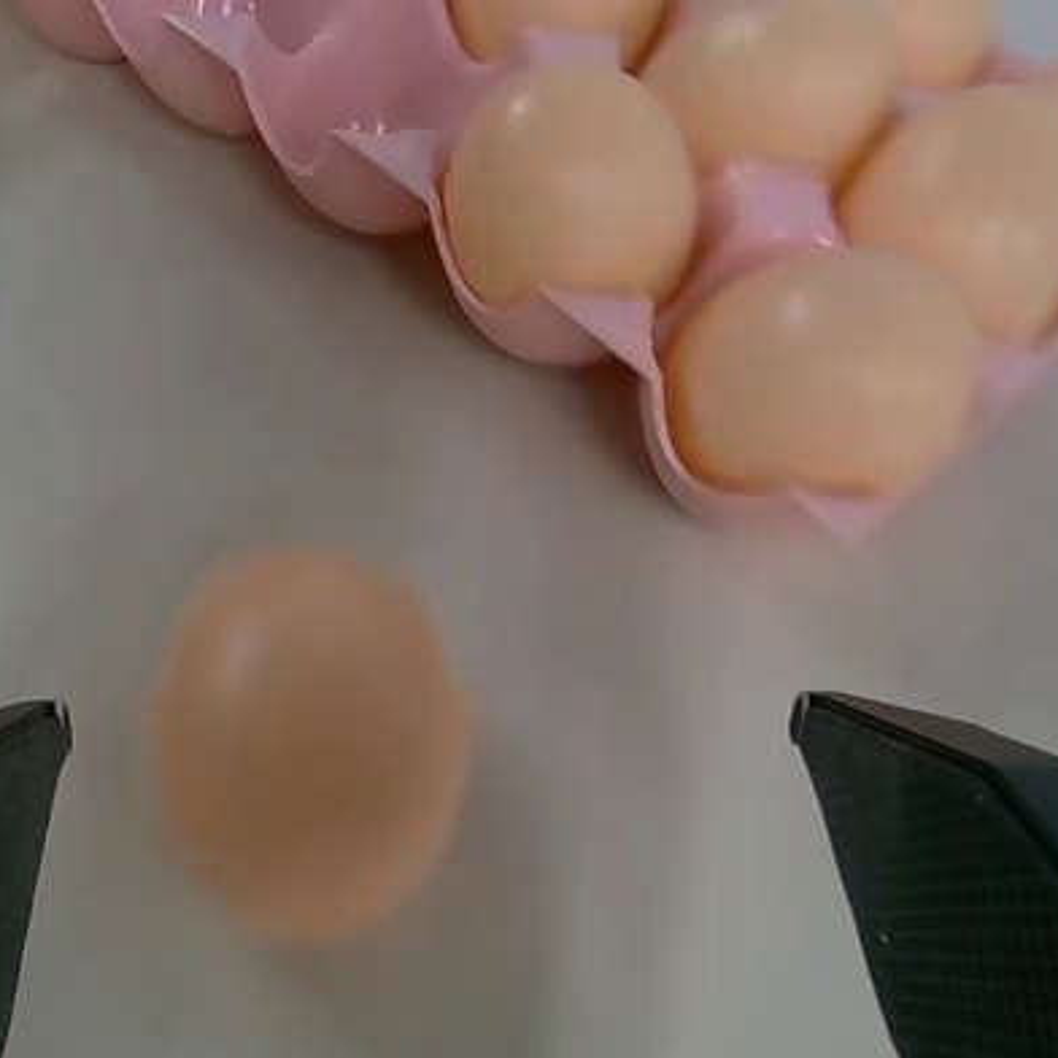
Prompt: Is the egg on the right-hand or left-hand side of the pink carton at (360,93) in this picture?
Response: right

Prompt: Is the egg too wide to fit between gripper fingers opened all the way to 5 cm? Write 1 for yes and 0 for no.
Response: 0

